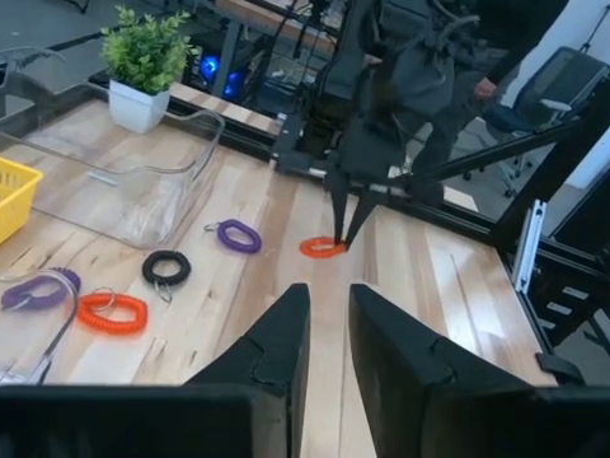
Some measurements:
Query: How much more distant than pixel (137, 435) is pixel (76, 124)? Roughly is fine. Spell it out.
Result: twenty-two inches
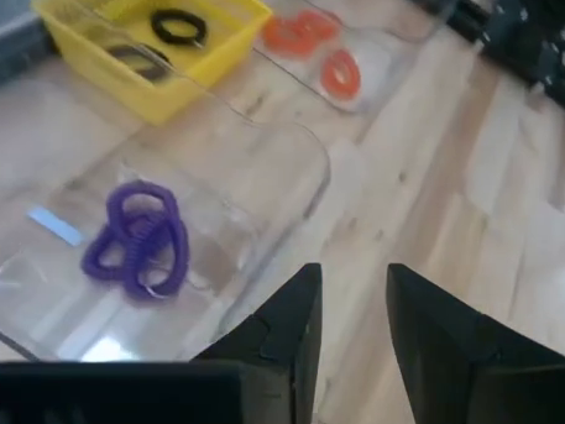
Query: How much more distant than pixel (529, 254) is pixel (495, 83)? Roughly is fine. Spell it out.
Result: six inches
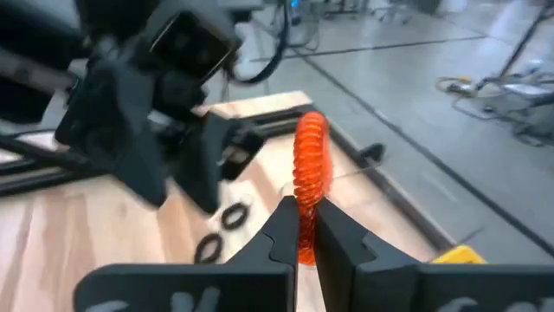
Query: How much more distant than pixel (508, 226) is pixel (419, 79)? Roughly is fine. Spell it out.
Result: fifty-seven inches
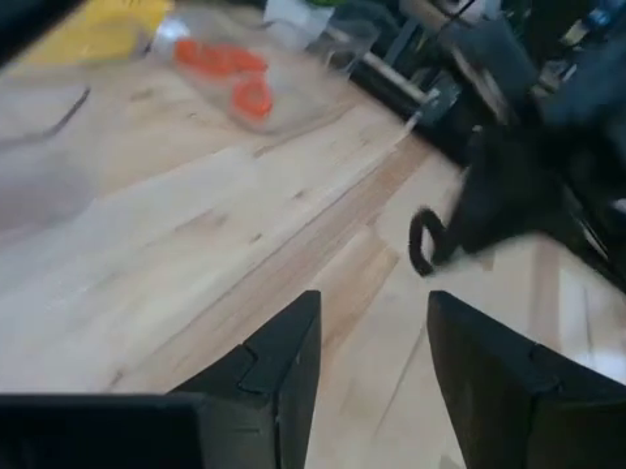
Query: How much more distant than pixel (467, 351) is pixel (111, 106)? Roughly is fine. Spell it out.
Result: ten inches
